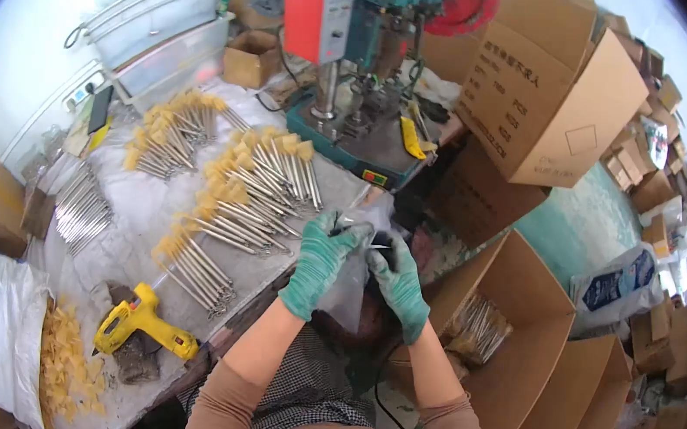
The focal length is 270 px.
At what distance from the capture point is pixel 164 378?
0.33 meters

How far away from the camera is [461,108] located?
28.14 inches

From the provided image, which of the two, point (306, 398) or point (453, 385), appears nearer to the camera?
point (453, 385)

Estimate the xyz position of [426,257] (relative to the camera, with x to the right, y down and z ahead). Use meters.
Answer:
(0.249, 0.126, 0.770)

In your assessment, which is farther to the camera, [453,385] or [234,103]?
[234,103]

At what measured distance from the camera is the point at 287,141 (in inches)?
22.90

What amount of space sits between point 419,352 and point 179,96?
0.84 meters

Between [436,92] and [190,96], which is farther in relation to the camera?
[436,92]

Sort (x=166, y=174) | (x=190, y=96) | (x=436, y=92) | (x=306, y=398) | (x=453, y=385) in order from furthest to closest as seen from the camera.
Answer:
1. (x=436, y=92)
2. (x=190, y=96)
3. (x=166, y=174)
4. (x=306, y=398)
5. (x=453, y=385)

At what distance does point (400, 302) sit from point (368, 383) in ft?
2.10

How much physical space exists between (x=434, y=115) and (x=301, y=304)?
0.64m

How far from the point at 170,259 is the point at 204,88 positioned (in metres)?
0.56

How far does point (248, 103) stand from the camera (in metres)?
0.65

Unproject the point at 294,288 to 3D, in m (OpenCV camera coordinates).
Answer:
(-0.058, 0.088, 0.308)

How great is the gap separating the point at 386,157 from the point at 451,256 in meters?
0.68

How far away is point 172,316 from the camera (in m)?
0.39

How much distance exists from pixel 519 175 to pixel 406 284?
18.52 inches

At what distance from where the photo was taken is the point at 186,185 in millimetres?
522

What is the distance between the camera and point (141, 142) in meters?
0.53

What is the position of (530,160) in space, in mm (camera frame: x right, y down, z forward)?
(458, -144, 534)

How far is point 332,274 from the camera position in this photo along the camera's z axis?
32.6cm

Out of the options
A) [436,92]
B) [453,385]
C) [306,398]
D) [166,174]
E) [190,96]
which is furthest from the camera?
[436,92]

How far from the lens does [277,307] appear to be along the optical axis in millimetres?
308
